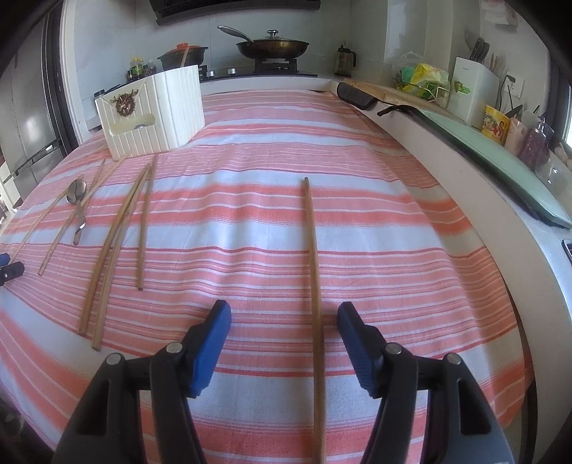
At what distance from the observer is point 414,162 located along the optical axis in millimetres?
252

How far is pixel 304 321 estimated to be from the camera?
116 millimetres

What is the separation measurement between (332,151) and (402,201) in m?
0.116

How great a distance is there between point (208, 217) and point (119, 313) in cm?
10.3

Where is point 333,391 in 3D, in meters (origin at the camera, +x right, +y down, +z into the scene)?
(0.025, 0.071, 0.089)

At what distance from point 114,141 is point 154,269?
0.282 meters

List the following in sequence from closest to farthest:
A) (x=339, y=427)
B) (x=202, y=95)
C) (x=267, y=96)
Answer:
(x=339, y=427), (x=267, y=96), (x=202, y=95)

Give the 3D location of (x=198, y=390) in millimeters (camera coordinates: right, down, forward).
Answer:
(-30, 51, 61)

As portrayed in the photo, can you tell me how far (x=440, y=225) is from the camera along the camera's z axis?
6.72 inches

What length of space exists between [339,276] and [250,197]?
104 millimetres

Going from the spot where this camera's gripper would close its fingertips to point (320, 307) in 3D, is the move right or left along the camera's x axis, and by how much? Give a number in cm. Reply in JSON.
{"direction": "right", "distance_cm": 2.1}

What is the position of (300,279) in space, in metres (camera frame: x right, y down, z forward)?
(0.011, 0.020, 0.134)

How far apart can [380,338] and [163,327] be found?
114 mm

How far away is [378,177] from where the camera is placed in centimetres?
21.8

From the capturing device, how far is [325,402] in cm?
8.5

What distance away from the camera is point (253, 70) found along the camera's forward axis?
722mm

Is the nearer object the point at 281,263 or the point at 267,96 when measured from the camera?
the point at 281,263

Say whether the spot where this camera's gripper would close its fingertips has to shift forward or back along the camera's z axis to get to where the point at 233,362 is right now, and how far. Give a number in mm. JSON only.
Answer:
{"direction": "back", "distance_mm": 31}

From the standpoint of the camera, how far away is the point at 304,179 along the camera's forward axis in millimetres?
209

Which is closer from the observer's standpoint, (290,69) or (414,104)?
(414,104)

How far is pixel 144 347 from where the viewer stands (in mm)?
98

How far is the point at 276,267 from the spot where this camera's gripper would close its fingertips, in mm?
26

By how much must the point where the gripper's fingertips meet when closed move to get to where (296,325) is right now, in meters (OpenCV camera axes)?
(0.007, 0.007, -0.015)

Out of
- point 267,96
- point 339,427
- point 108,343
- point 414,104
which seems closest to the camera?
point 339,427

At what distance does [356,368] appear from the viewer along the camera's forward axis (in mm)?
77

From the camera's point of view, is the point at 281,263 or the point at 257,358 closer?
the point at 257,358

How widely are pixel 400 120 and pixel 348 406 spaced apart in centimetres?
35.2
